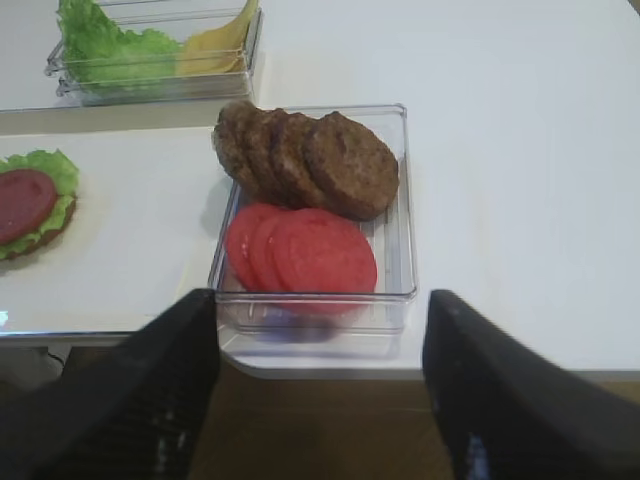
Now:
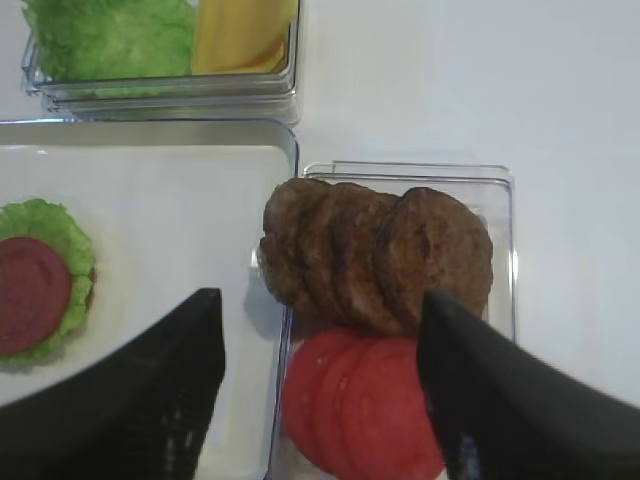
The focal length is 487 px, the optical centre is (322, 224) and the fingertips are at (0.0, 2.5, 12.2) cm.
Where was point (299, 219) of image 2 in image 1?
[246, 122]
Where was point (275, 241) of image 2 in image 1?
[226, 124]
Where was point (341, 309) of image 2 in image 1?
[275, 176]
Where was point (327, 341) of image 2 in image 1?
[264, 206]
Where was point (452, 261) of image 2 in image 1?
[365, 163]
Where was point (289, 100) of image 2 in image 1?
[245, 82]
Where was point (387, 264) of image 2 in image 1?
[311, 145]
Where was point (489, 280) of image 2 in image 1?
[396, 183]
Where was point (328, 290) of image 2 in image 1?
[265, 161]
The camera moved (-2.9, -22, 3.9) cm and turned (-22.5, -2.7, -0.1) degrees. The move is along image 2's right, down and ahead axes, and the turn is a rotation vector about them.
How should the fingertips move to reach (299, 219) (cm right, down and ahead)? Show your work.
In image 1: (246, 122)
Lens distortion: small
Corrected for the turn = (246, 122) rotated by (22.5, 2.7, 0.1) degrees = (258, -107)
Parallax in y = -107 - 219 = -326 px
Pixels from centre = -107 - 224 = -331 px
Depth = (focal length * move down - pixels from centre * move ahead) / parallax = (487 * (-22) - (-331) * 3.9) / (-326) = (-10714 - (-1290.9)) / (-326) = -9423.1 / (-326) = 28.9 cm
Right of the camera = (x - centre x) * depth / focal length = (299 - 322) * 28.9 / 487 = -1.4 cm
Down from the camera = (y - centre y) * depth / focal length = (219 - 224) * 28.9 / 487 = -0.3 cm
From the fingertips = (right, down, depth) - fingertips = (-1.4, -0.3, 28.9) - (0.0, 2.5, 12.2) = (-1.4, -2.8, 16.7) cm
Is that point where the fingertips would close? no
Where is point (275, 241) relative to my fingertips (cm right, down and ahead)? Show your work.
In image 1: (226, 124)
Lens distortion: small
Corrected for the turn = (226, 124) rotated by (22.5, 2.7, 0.1) degrees = (235, -104)
Parallax in y = -104 - 241 = -345 px
Pixels from centre = -104 - 224 = -328 px
Depth = (focal length * move down - pixels from centre * move ahead) / parallax = (487 * (-22) - (-328) * 3.9) / (-345) = (-10714 - (-1279.2)) / (-345) = -9434.8 / (-345) = 27.3 cm
Right of the camera = (x - centre x) * depth / focal length = (275 - 322) * 27.3 / 487 = -2.6 cm
Down from the camera = (y - centre y) * depth / focal length = (241 - 224) * 27.3 / 487 = 1.0 cm
From the fingertips = (right, down, depth) - fingertips = (-2.6, 1.0, 27.3) - (0.0, 2.5, 12.2) = (-2.6, -1.5, 15.1) cm
Is that point where the fingertips would close? no
